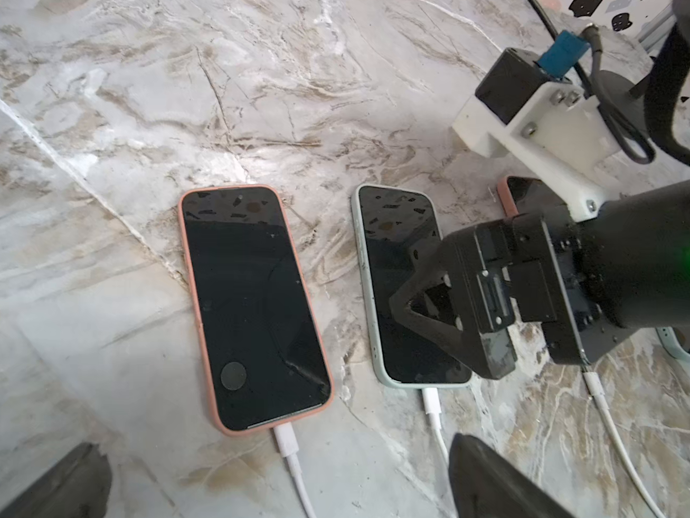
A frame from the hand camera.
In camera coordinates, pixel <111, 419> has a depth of 16cm.
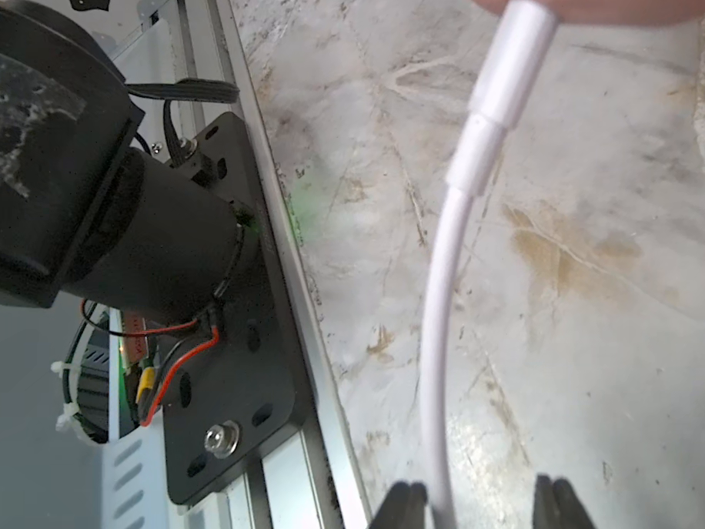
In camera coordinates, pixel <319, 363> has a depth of 24cm.
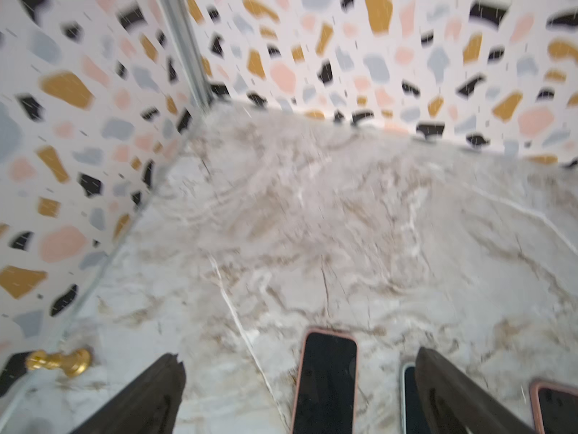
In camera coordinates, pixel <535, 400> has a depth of 28cm.
